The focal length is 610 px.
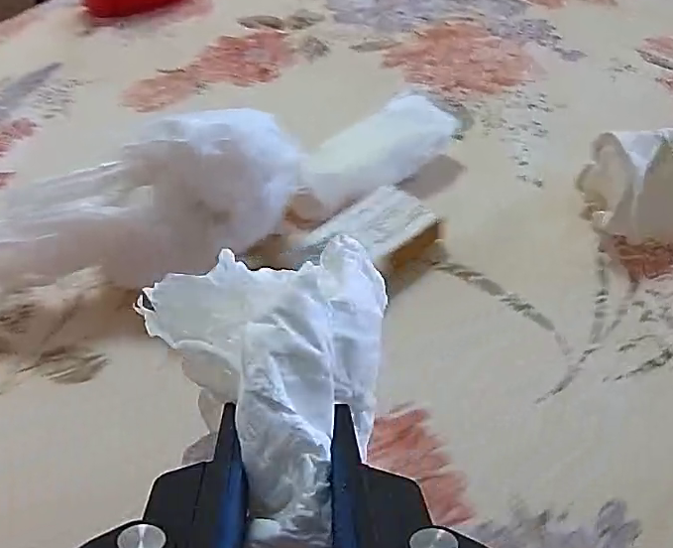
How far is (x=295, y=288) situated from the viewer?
12.2cm

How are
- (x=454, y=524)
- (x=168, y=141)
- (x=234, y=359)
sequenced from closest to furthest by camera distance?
(x=234, y=359)
(x=454, y=524)
(x=168, y=141)

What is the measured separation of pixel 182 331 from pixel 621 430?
0.487ft

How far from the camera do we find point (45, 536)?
0.536 feet

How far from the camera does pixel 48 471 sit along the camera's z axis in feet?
0.60

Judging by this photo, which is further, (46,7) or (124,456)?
(46,7)

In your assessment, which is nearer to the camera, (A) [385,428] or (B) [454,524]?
(B) [454,524]

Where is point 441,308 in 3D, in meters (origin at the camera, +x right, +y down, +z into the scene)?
(0.041, 0.013, 0.234)

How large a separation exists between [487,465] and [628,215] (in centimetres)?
12.9

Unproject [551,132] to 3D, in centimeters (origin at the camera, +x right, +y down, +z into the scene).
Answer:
(12.6, -8.1, 33.3)

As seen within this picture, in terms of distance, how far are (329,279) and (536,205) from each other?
0.604 feet

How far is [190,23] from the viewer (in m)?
0.52

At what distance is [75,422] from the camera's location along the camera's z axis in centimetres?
19.8

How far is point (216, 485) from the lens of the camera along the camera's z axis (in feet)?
0.29

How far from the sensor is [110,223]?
0.22 metres

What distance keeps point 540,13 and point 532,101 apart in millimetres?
191

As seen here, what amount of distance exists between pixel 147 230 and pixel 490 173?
174 mm

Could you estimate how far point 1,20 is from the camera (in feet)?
10.85

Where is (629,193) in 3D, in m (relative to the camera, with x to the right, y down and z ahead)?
(0.124, -0.034, 0.234)

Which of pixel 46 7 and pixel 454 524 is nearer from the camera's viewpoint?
pixel 454 524

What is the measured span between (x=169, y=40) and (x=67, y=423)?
1.281 feet

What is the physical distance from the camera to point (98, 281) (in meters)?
0.26

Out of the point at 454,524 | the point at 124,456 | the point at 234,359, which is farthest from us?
the point at 124,456
